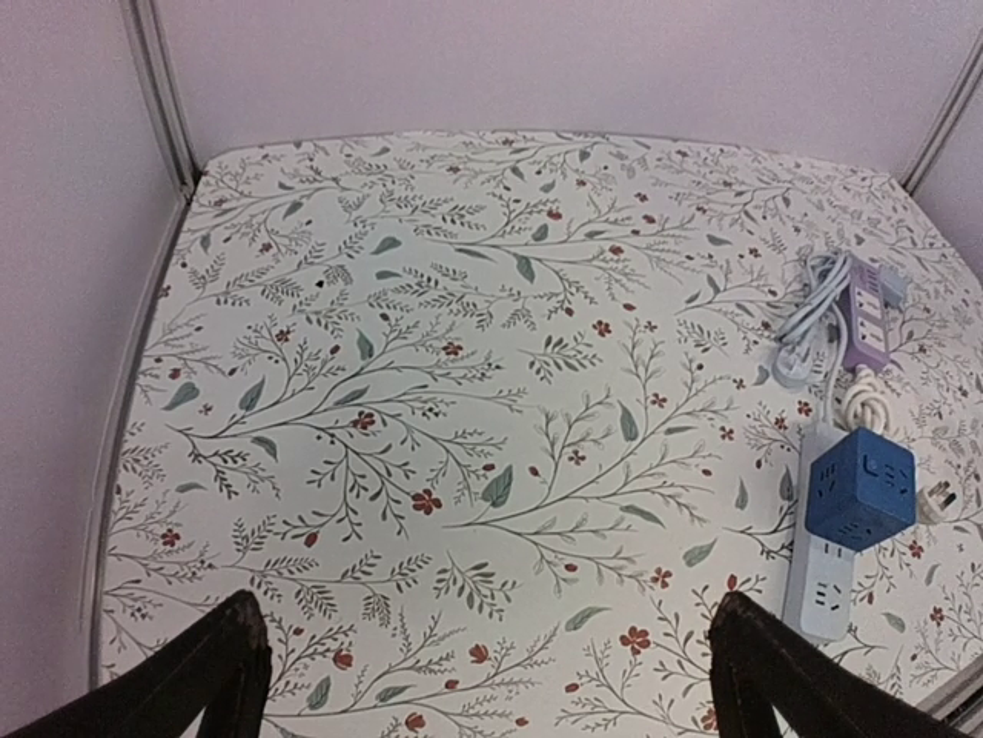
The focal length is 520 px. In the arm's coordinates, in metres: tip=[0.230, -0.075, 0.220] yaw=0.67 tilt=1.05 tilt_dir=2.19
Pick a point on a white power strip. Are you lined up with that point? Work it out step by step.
White power strip: at (820, 572)
Where the gripper would land if lowered vertically: (453, 667)
Offset right in the picture ≈ 0.247 m
Offset up in the picture ≈ 0.039 m
Picture right, in the arm's axes = (cos(yaw), sin(yaw)) = (cos(0.67), sin(0.67)) = (0.784, 0.621)
Picture up, in the arm's axes = (-sin(yaw), cos(yaw)) = (-0.621, 0.784)
Move = offset right × picture right + offset up × picture up = 0.247 × (0.784, 0.621) + 0.039 × (-0.621, 0.784) = (0.169, 0.184) m
Target = tip + move = (0.230, -0.075) + (0.169, 0.184) = (0.399, 0.109) m
Length of the move = √(0.169² + 0.184²) = 0.250 m
Lined up (within 0.02 m)? 0.250 ≥ 0.02, so no
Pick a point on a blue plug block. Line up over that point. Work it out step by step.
Blue plug block: at (862, 483)
Where the gripper would land if lowered vertically: (453, 667)
Offset right in the picture ≈ 0.249 m
Offset up in the picture ≈ 0.082 m
Picture right, in the arm's axes = (cos(yaw), sin(yaw)) = (cos(0.67), sin(0.67)) = (0.784, 0.621)
Picture up, in the arm's axes = (-sin(yaw), cos(yaw)) = (-0.621, 0.784)
Move = offset right × picture right + offset up × picture up = 0.249 × (0.784, 0.621) + 0.082 × (-0.621, 0.784) = (0.144, 0.219) m
Target = tip + move = (0.230, -0.075) + (0.144, 0.219) = (0.374, 0.144) m
Length of the move = √(0.144² + 0.219²) = 0.262 m
Lined up before moving (within 0.02 m)? 0.262 ≥ 0.02, so no
